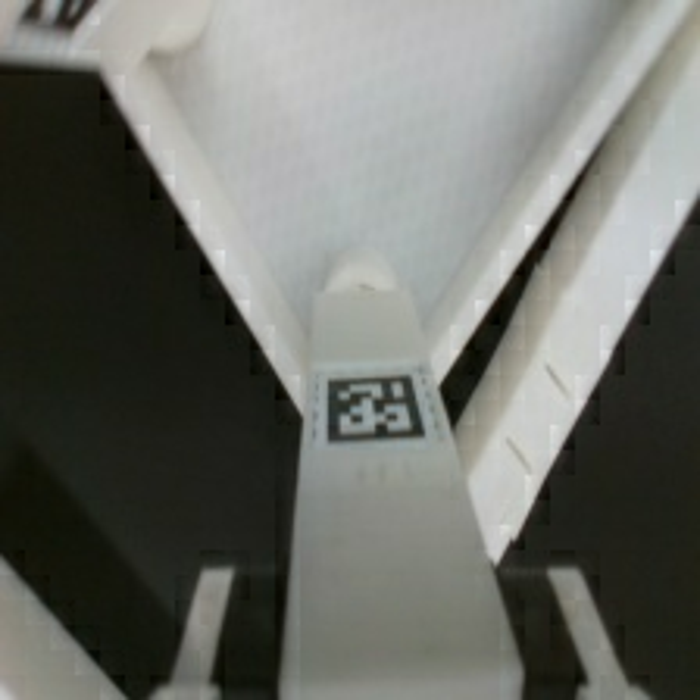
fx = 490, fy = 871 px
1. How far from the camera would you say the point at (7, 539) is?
The depth is 22.1 cm.
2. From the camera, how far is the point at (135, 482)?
The camera is 21.5 cm from the point at (135, 482).
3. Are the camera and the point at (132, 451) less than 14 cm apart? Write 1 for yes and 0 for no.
0
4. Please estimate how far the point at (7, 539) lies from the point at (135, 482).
I get 6.3 cm.
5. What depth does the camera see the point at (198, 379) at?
20.7 cm from the camera.
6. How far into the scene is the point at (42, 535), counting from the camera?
It's roughly 22.1 cm from the lens.
